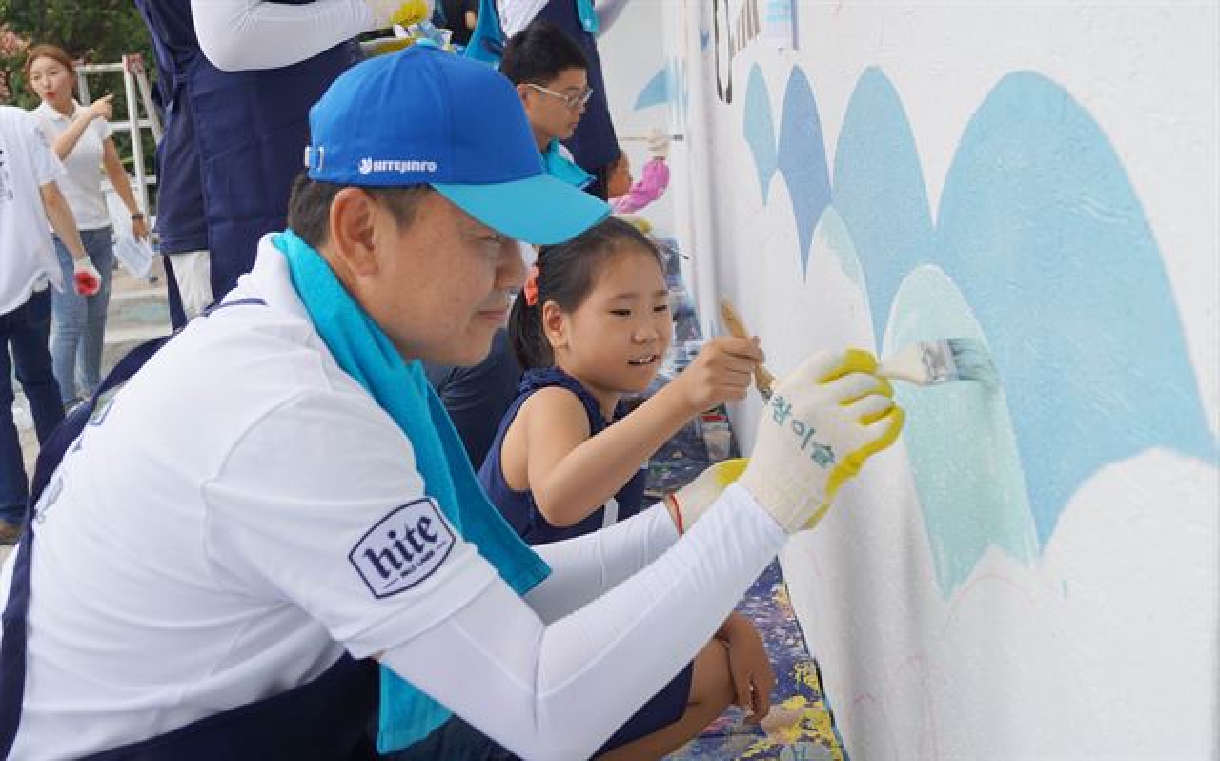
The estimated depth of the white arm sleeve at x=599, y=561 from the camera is 196 cm.
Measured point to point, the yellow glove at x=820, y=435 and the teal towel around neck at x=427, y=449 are 34 cm apart.
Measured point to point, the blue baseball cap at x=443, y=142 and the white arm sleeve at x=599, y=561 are 58 cm apart.
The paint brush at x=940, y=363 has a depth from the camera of 147 cm.
